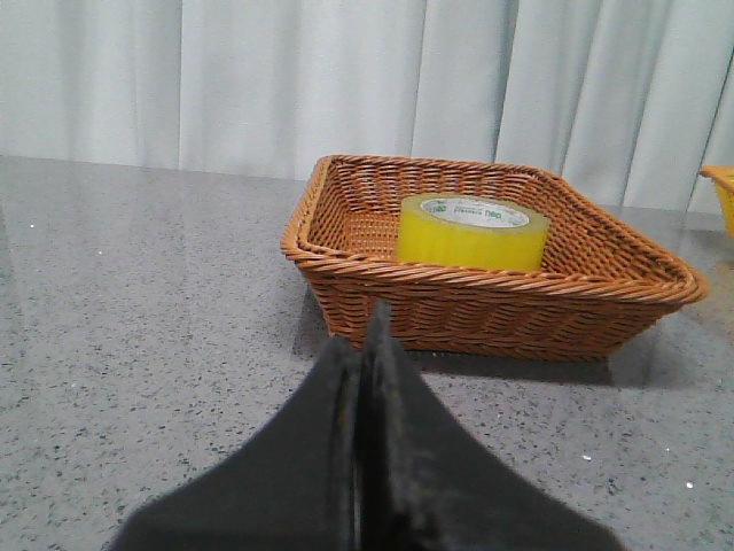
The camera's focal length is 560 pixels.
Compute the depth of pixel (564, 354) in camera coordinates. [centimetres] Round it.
Approximately 34 cm.
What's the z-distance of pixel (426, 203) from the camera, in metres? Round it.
0.44 m, roughly.
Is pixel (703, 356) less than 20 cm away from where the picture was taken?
no
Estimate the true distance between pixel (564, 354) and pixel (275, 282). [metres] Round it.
0.21 m
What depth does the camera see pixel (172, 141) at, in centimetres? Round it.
77 cm or so.
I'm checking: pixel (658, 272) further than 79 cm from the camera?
no
